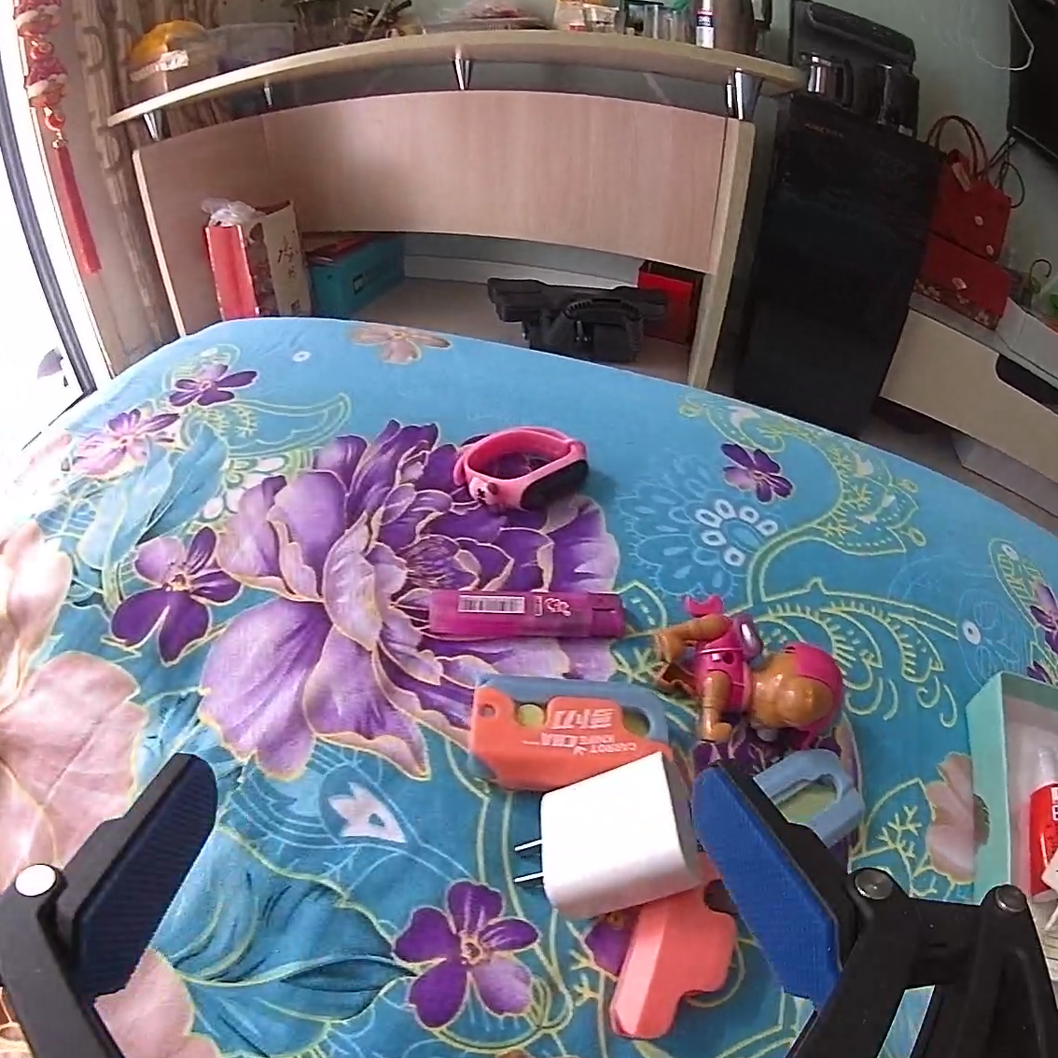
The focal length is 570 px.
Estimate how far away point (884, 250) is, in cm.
72.0
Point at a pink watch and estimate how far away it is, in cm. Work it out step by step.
Pixel: (561, 470)
Edges: (455, 470), (588, 466)
Size in pixels = √((588 - 455)² + (470 - 466)²) = 133 px
Real size ≈ 6.8 cm
Distance from the camera = focal length × real size / size in pixels = 570 × 6.8 / 133 = 29.1 cm
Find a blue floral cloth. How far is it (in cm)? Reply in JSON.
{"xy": [214, 567], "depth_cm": 26.1}
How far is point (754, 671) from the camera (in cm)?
19.5
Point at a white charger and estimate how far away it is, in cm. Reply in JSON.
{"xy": [618, 841], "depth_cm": 14.8}
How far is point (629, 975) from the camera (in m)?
0.137
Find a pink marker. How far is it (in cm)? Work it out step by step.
Pixel: (457, 613)
Edges: (429, 614), (624, 616)
Size in pixels = √((624 - 429)² + (616 - 614)²) = 195 px
Real size ≈ 8.1 cm
Distance from the camera = focal length × real size / size in pixels = 570 × 8.1 / 195 = 23.7 cm
